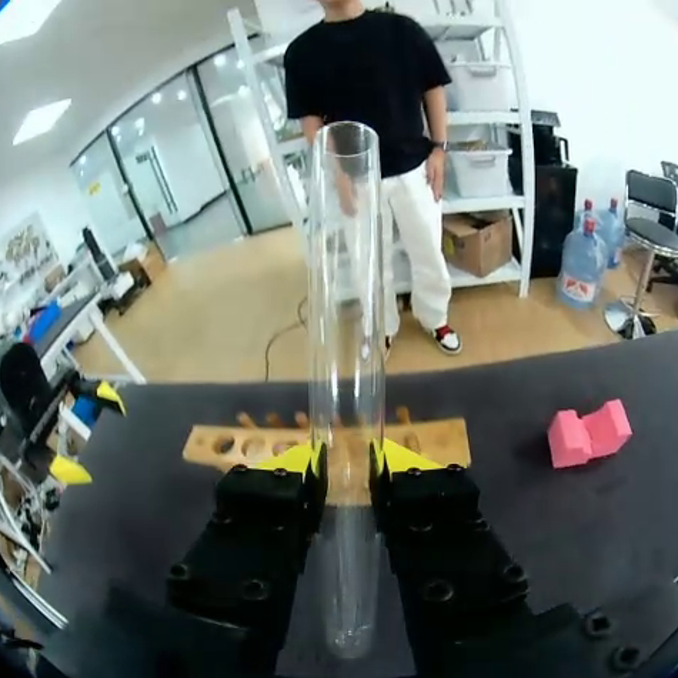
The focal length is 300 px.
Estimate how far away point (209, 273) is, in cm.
280.6
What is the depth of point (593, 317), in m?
1.277
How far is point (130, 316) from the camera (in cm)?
260.4
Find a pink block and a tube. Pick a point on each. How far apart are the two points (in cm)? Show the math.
Pink block: pixel (570, 443), depth ~ 20.3 cm
Tube: pixel (344, 229), depth ~ 9.9 cm
Offset in the image plane ~ 23.1 cm
Depth offset = 20.3 - 9.9 = 10.4 cm
Straight-line distance = sqrt(offset in the image plane**2 + depth offset**2) = sqrt(23.1**2 + 10.4**2) = 25.3 cm
